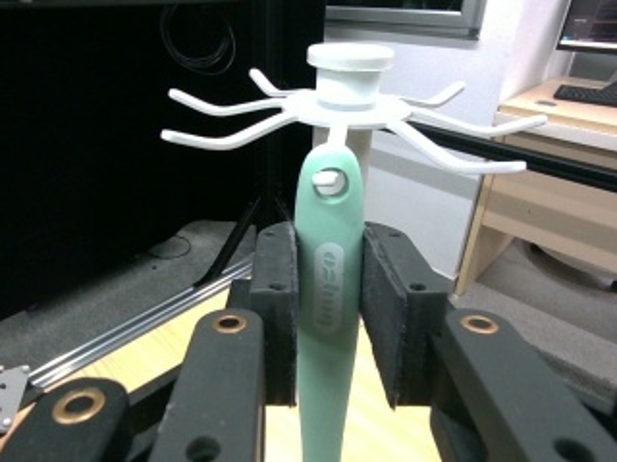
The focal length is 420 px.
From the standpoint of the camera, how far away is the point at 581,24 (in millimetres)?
1408

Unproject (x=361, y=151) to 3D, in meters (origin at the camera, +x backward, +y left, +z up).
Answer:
(-0.129, -0.016, 0.024)

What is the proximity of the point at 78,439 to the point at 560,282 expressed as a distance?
2022 mm

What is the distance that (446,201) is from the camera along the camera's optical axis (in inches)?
59.97

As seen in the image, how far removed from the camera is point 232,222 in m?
2.049

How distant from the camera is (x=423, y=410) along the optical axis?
1.672 feet

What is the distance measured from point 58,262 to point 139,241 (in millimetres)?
301

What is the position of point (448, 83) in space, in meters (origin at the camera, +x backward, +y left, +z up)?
(-1.374, -0.452, 0.479)

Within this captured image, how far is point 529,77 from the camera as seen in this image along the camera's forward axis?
1422 millimetres

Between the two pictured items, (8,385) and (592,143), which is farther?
(592,143)

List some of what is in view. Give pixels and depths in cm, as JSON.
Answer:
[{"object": "utensil", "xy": [328, 289], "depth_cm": 11.3}]

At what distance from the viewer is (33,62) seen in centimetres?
109.4

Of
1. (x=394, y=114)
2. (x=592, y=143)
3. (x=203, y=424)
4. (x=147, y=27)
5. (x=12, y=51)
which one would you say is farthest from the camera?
(x=147, y=27)

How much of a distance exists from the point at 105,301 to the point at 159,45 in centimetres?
94.1

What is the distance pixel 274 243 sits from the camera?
9.6 cm

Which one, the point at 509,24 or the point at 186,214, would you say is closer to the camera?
the point at 509,24

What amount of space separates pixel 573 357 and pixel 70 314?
1.741 meters

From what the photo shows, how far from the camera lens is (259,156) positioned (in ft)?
5.236
